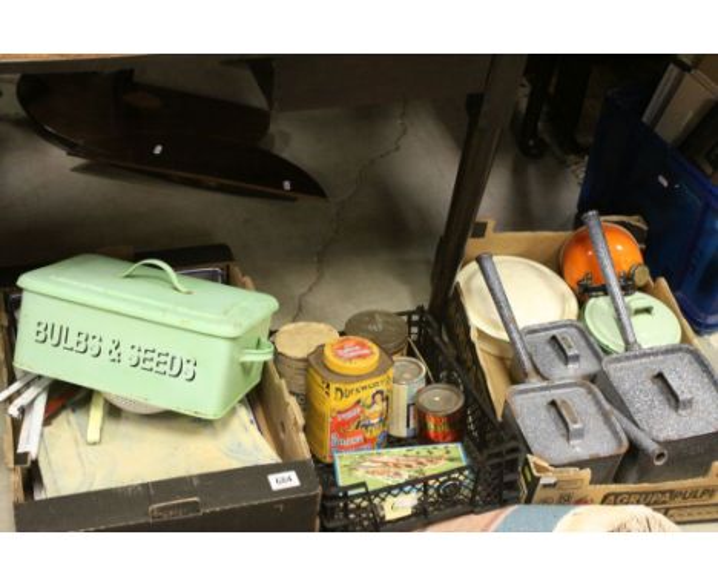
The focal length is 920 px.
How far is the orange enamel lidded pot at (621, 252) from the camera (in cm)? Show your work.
Edges: (559, 257), (643, 257)
Real size ≈ 17.9 cm
Size in pixels = 643 − 559 = 84 px
Distance from the camera = focal length × real size ÷ size in pixels = 920 × 17.9 ÷ 84 = 196.0 cm
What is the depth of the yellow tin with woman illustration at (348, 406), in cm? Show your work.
Edges: (332, 339), (332, 462)
Real size ≈ 20.5 cm
Size in pixels = 462 − 339 = 123 px
Distance from the camera = focal length × real size ÷ size in pixels = 920 × 20.5 ÷ 123 = 153.3 cm
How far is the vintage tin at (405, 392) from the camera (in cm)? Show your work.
Edges: (411, 356), (404, 439)
Real size ≈ 14.7 cm
Size in pixels = √((411 − 404)² + (439 − 356)²) = 83 px
Distance from the camera = focal length × real size ÷ size in pixels = 920 × 14.7 ÷ 83 = 162.9 cm
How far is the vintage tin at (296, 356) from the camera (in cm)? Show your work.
Edges: (334, 327), (297, 401)
Real size ≈ 14.7 cm
Size in pixels = √((334 − 297)² + (401 − 327)²) = 83 px
Distance from the camera = focal length × real size ÷ size in pixels = 920 × 14.7 ÷ 83 = 162.9 cm
